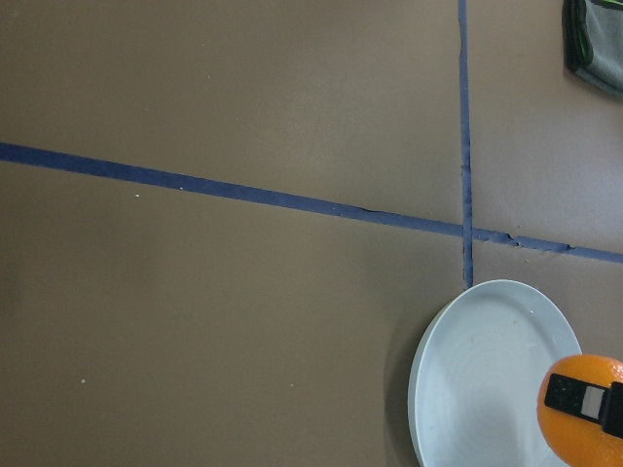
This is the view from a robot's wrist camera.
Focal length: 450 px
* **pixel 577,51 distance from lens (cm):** 47.3
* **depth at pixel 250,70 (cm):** 31.5
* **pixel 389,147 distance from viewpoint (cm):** 35.8
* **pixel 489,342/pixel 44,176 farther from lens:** pixel 489,342
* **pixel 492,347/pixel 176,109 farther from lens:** pixel 492,347
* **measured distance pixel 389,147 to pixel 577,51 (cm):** 27.5
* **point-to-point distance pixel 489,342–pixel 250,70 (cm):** 28.2
